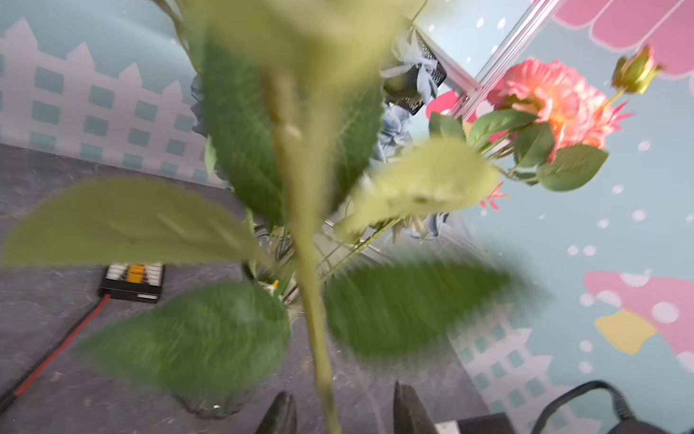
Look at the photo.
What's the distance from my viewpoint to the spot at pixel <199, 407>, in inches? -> approx. 14.2 inches
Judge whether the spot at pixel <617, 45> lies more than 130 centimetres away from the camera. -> no
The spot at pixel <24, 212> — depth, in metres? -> approx. 0.400 metres
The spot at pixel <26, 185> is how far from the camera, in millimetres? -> approx. 425 millimetres
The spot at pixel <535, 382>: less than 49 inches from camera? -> yes
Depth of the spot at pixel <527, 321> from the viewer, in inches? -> approx. 27.2 inches
